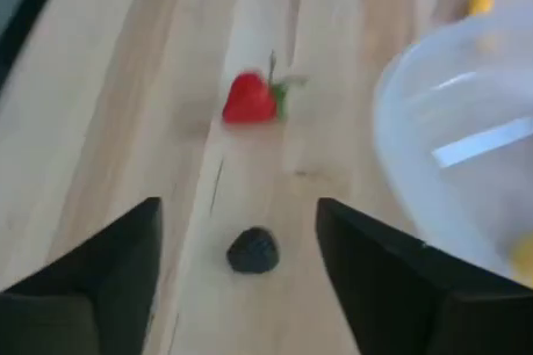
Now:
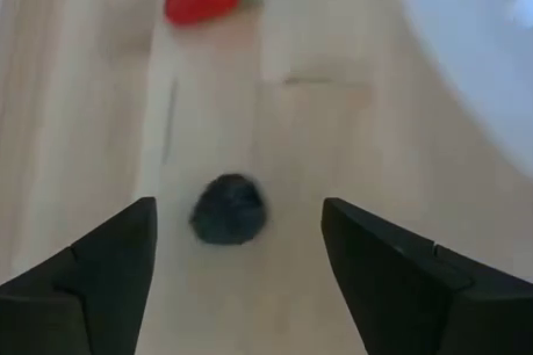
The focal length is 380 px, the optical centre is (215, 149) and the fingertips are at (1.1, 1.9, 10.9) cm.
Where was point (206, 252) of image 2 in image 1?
[236, 277]
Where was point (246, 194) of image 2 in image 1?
[267, 241]
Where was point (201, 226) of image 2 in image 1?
[234, 260]
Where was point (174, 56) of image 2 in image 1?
[224, 143]
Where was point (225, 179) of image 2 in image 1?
[253, 229]
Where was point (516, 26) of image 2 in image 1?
[435, 165]
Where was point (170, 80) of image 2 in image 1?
[219, 159]
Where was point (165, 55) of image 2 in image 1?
[217, 141]
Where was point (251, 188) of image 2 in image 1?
[269, 238]
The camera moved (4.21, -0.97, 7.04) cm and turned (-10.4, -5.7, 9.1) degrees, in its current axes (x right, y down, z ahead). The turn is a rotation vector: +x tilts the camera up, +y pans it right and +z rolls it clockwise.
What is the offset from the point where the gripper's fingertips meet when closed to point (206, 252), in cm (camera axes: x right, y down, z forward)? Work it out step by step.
Same point in image 1: (236, 277)
Lens distortion: small
Without the rotation = (236, 277) rotated by (10.4, 5.7, -9.1) degrees = (287, 198)
Parallax in x = 287 - 206 = 81 px
Pixels from centre = 287 - 215 = 72 px
Depth = (focal length * move right - pixels from centre * move ahead) / parallax = (380 * 4.21 - 72 * 7.04) / 81 = (1599.8 - 506.88) / 81 = 1092.92 / 81 = 13.5 cm
Right of the camera = (x - centre x) * depth / focal length = (206 - 215) * 13.5 / 380 = -0.3 cm
Down from the camera = (y - centre y) * depth / focal length = (252 - 149) * 13.5 / 380 = 3.7 cm
Offset = (right, down, depth) - fingertips = (-0.3, 3.7, 13.5) - (1.1, 1.9, 10.9) = (-1.4, 1.8, 2.6) cm
If I closed now, would that point be between the fingertips? no
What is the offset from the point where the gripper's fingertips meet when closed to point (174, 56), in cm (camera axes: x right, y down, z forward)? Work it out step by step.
Same point in image 1: (224, 143)
Lens distortion: small
Without the rotation = (224, 143) rotated by (10.4, 5.7, -9.1) degrees = (256, 69)
Parallax in x = 256 - 174 = 82 px
Pixels from centre = 256 - 215 = 41 px
Depth = (focal length * move right - pixels from centre * move ahead) / parallax = (380 * 4.21 - 41 * 7.04) / 82 = (1599.8 - 288.64) / 82 = 1311.16 / 82 = 16.0 cm
Right of the camera = (x - centre x) * depth / focal length = (174 - 215) * 16.0 / 380 = -1.7 cm
Down from the camera = (y - centre y) * depth / focal length = (56 - 149) * 16.0 / 380 = -3.9 cm
Offset = (right, down, depth) - fingertips = (-1.7, -3.9, 16.0) - (1.1, 1.9, 10.9) = (-2.8, -5.8, 5.1) cm
If I closed now, would that point be between the fingertips? no
